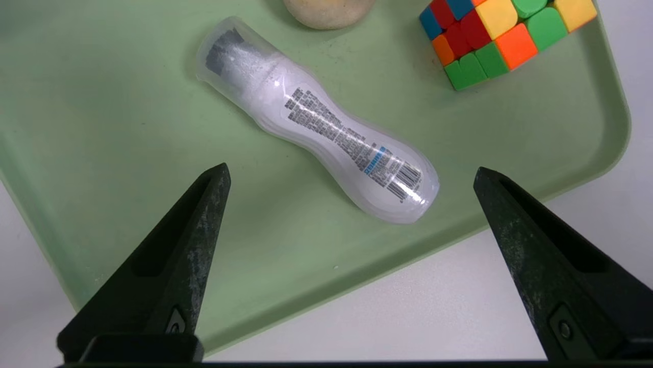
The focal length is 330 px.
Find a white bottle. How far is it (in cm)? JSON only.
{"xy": [384, 174], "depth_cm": 18.2}
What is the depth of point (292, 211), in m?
0.218
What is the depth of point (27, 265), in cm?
20.9
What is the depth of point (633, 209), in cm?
24.2
